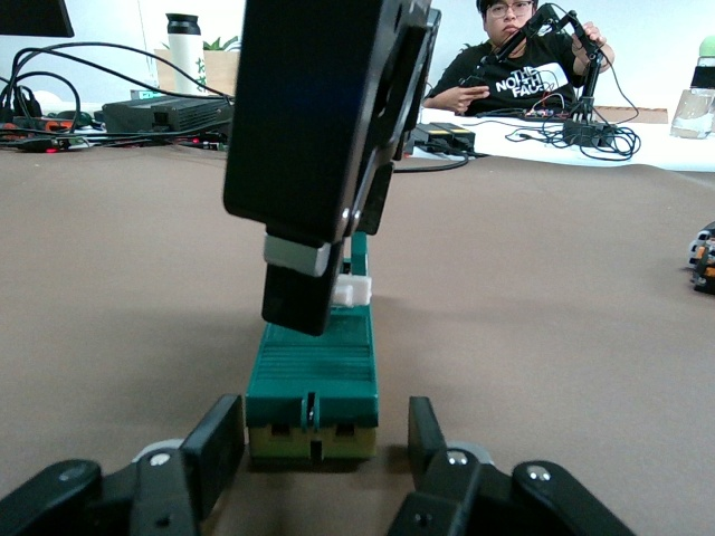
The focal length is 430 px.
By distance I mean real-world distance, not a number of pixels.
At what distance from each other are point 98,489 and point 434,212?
0.351 metres

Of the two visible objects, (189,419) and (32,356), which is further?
(32,356)

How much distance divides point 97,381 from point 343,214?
5.59 inches

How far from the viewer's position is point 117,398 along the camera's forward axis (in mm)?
175

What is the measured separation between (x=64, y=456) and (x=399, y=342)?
143mm

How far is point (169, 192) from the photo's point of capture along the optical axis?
440 mm

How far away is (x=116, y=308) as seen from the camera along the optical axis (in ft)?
0.777

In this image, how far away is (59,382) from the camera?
0.182 meters

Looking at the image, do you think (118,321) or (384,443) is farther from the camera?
(118,321)

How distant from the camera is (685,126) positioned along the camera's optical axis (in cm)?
93.8

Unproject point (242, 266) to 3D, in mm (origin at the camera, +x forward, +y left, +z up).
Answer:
(291, 79, 4)

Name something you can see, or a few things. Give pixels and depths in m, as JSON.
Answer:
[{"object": "switch", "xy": [314, 373], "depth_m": 0.148}]

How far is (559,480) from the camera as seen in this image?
10.3cm

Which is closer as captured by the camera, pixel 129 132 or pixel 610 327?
pixel 610 327

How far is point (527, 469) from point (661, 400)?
0.381ft

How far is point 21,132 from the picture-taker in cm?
62.5

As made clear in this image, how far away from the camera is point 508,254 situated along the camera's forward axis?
1.063ft

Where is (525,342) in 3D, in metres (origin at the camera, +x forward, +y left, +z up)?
(0.221, -0.084, -0.035)
